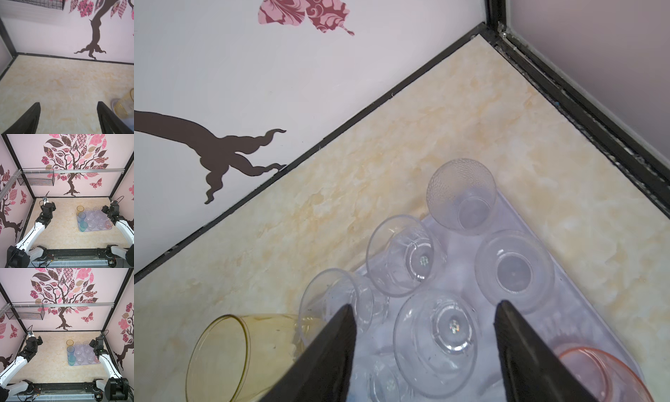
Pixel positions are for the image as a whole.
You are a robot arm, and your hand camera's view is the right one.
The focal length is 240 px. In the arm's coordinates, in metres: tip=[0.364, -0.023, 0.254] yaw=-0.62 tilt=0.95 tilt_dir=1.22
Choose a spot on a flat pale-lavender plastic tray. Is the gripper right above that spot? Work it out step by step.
Flat pale-lavender plastic tray: pixel (458, 275)
Spot straight below the gripper: (490, 302)
Gap right in the picture ≈ -0.038 m
Gap up in the picture ≈ 0.031 m
Picture right, in the arm's axes = (cos(yaw), sin(yaw)) = (cos(-0.62), sin(-0.62)) = (0.814, -0.581)
Picture up, in the arm's axes = (-sin(yaw), cos(yaw)) = (0.581, 0.814)
Move = gap right × picture right + gap up × picture up = -0.038 × (0.814, -0.581) + 0.031 × (0.581, 0.814) = (-0.013, 0.047) m
Goal = tip + move = (0.364, -0.023) + (-0.013, 0.047) = (0.351, 0.024) m
Length of the move = √((-0.013)² + 0.047²) = 0.049 m
Lined up (within 0.02 m)? 0.049 ≥ 0.02, so no
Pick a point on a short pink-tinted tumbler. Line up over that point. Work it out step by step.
Short pink-tinted tumbler: pixel (610, 370)
Spot straight below the gripper: (490, 302)
Gap right in the picture ≈ 0.110 m
Gap up in the picture ≈ -0.058 m
Picture right, in the arm's axes = (cos(yaw), sin(yaw)) = (cos(-0.62), sin(-0.62)) = (0.814, -0.581)
Picture up, in the arm's axes = (-sin(yaw), cos(yaw)) = (0.581, 0.814)
Move = gap right × picture right + gap up × picture up = 0.110 × (0.814, -0.581) + (-0.058) × (0.581, 0.814) = (0.056, -0.111) m
Goal = tip + move = (0.364, -0.023) + (0.056, -0.111) = (0.420, -0.134) m
Length of the move = √(0.056² + (-0.111)²) = 0.124 m
Already lined up (within 0.02 m)? 0.124 ≥ 0.02, so no
